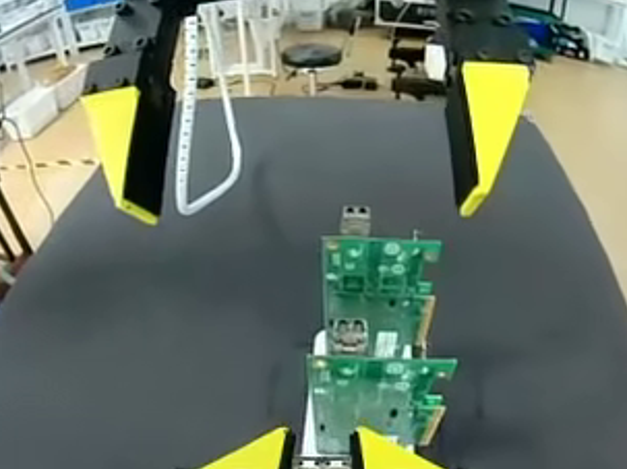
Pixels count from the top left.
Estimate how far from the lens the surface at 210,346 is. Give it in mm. 359
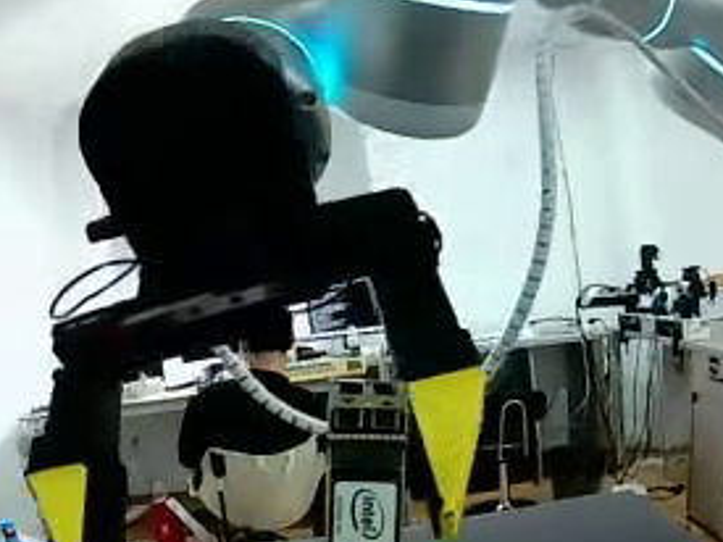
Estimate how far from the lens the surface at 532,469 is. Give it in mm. 2301
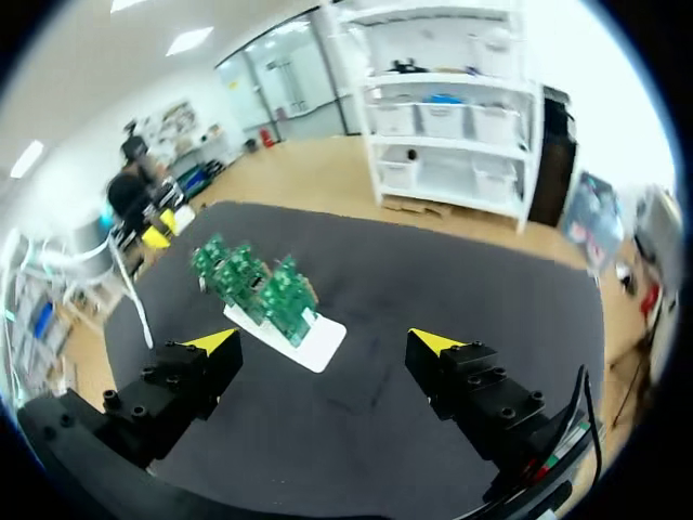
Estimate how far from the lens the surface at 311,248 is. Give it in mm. 462
